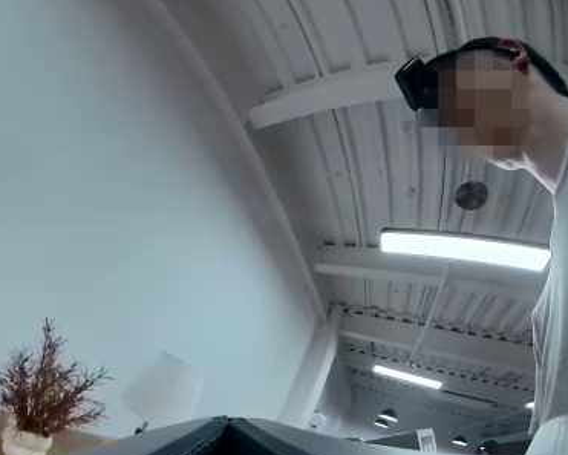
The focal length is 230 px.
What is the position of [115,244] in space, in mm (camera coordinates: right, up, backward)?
(-749, -39, -873)

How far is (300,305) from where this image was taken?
242.4 cm

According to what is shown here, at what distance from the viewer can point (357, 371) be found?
3359 millimetres

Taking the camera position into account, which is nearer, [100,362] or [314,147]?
[100,362]

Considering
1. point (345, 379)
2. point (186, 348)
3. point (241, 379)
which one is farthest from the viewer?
point (345, 379)

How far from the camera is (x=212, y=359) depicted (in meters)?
1.280

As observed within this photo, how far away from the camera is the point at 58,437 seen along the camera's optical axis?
0.762 feet

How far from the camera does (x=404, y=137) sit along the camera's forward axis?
65.79 inches

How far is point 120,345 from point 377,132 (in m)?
2.096

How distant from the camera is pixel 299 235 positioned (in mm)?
2269

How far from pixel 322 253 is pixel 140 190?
199.8cm

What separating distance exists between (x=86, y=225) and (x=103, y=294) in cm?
31.9

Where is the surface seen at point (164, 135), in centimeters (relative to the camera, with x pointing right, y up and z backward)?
(-62.3, 54.5, -118.9)

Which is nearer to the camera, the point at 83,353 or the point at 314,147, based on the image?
the point at 83,353

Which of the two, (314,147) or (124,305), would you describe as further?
(314,147)

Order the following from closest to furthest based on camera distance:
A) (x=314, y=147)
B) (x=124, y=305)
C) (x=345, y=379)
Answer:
(x=124, y=305) < (x=314, y=147) < (x=345, y=379)

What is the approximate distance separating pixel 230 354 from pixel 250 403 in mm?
614

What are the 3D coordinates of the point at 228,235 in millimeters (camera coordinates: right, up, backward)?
(-365, -44, -1547)

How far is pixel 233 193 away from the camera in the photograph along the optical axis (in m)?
1.632

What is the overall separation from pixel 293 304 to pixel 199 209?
1.407 m

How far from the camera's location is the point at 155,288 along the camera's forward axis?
1.017 m

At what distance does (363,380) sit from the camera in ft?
10.957

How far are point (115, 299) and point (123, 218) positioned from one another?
39.0 centimetres
